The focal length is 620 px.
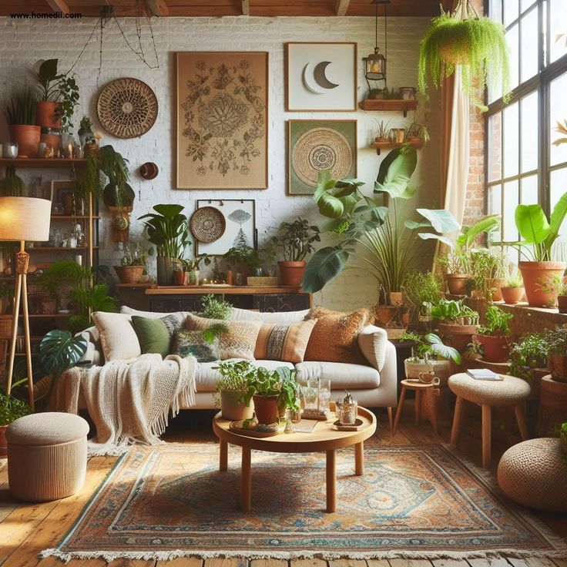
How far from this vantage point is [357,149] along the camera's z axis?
6496 mm

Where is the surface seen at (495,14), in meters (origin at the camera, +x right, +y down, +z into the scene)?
(1.90, -2.41, 5.59)

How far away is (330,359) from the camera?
4754mm

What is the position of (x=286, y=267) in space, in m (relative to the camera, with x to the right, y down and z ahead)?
(0.03, -0.16, 6.13)

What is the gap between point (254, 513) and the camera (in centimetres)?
305

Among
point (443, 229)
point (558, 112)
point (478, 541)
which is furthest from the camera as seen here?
point (443, 229)

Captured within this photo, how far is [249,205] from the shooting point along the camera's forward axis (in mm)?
6492

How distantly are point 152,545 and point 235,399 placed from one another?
2.95 feet

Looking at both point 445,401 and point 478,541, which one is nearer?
point 478,541

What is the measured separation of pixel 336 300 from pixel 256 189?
143cm

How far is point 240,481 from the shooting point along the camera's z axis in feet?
11.4

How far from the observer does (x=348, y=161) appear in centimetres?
650

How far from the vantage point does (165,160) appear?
6473 mm

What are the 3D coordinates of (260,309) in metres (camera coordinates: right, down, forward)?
(-0.23, 0.25, 6.00)

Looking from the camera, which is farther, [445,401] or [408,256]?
[408,256]

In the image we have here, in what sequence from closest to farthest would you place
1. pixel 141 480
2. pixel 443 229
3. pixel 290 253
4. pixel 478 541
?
pixel 478 541 < pixel 141 480 < pixel 443 229 < pixel 290 253

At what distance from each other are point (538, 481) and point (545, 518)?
0.18 m

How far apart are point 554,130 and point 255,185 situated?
2969 mm

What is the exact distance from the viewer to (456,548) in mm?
2684

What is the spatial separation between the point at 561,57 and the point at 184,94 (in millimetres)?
3635

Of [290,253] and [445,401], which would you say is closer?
[445,401]

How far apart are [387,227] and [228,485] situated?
3622 mm

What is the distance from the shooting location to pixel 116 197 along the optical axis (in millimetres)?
6176
